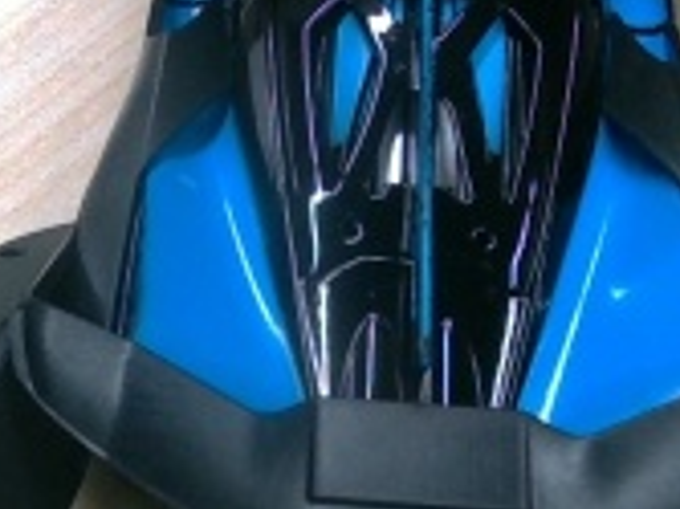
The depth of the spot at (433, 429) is 66 mm.
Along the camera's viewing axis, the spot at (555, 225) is 78 mm out.
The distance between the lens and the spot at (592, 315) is 75 mm.
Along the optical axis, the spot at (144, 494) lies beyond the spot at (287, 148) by 20 mm.
